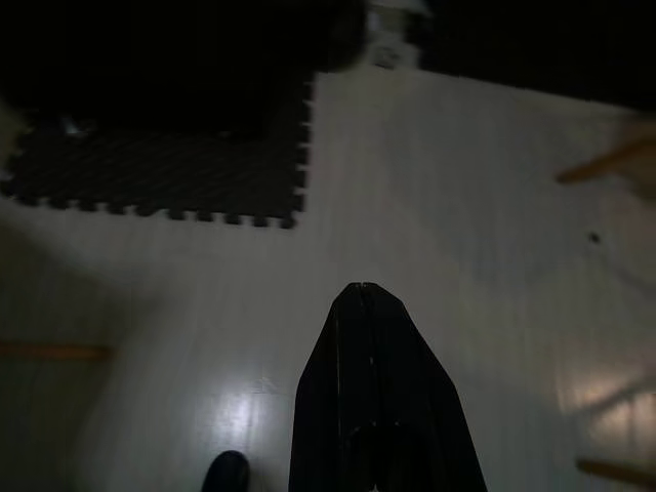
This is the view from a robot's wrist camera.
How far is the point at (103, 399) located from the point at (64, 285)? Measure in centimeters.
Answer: 23.6
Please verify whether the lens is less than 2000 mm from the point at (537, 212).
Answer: Yep
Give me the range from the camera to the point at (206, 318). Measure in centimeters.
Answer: 77.9
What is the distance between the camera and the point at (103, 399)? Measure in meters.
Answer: 0.748
